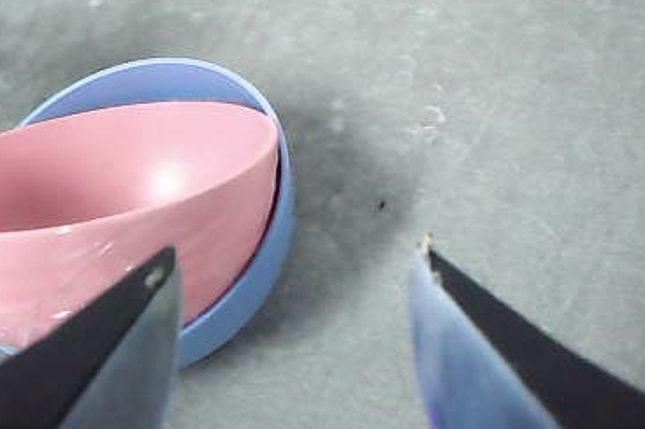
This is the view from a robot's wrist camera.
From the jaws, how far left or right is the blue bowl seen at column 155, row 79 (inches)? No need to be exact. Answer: Left by 3in.
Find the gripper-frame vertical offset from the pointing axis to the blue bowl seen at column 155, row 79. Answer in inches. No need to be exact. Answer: Down by 2in.
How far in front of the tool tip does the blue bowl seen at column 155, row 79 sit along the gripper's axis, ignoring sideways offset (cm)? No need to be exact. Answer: Approximately 25cm.
